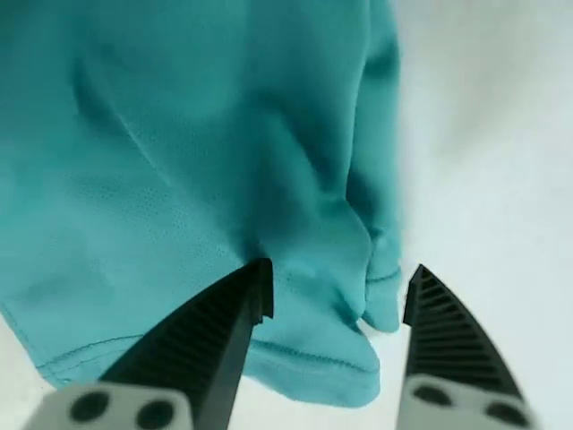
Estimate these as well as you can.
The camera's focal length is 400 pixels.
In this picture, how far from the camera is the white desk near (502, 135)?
About 146 millimeters.
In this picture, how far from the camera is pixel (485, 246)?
About 165 millimeters.
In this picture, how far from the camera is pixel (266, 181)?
About 145 millimeters.
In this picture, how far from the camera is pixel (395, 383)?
About 198 millimeters.
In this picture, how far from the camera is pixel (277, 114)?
About 136 millimeters.
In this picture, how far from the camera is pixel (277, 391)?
About 199 millimeters.
